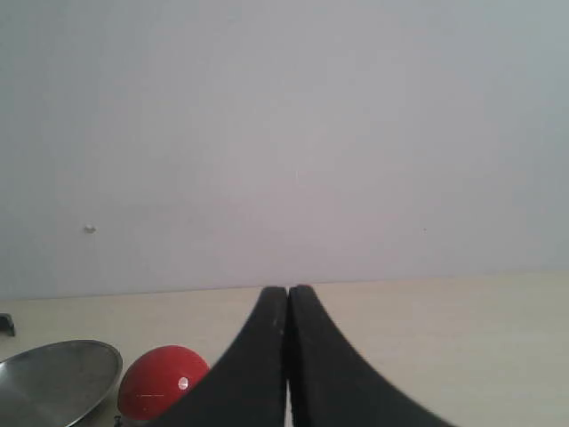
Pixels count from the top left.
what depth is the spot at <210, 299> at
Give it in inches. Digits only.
27.6
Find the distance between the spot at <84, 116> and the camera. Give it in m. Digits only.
0.664
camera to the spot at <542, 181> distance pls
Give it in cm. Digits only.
65.3
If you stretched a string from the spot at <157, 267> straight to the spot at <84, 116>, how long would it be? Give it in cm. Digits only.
26.4
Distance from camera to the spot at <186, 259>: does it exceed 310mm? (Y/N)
Y
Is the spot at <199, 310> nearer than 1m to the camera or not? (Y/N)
Y
